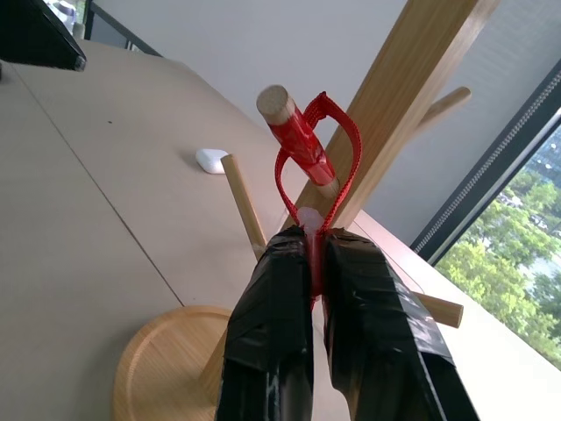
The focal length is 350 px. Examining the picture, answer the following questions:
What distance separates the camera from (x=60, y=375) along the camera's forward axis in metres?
0.21

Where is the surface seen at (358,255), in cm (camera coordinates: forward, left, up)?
(7.6, -1.8, -1.0)

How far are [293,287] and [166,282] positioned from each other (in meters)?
0.26

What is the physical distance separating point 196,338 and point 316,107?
204mm

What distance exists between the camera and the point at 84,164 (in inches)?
14.85

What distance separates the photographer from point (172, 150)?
0.49m

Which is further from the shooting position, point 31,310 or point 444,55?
point 31,310

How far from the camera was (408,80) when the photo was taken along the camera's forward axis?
11.8 centimetres

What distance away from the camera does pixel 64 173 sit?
353 millimetres

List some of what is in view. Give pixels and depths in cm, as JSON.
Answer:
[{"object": "red keychain", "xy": [317, 166], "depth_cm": 10.0}]

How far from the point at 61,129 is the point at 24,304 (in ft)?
0.85

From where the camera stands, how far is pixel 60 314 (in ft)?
0.77

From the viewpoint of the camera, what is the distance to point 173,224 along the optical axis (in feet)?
1.19

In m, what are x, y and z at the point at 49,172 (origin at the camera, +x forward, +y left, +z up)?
(0.344, 0.227, 0.038)

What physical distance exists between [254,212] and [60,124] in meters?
0.36

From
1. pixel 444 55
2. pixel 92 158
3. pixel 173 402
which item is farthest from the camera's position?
pixel 92 158

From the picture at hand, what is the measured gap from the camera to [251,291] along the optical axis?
0.07m

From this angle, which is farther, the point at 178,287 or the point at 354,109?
the point at 178,287
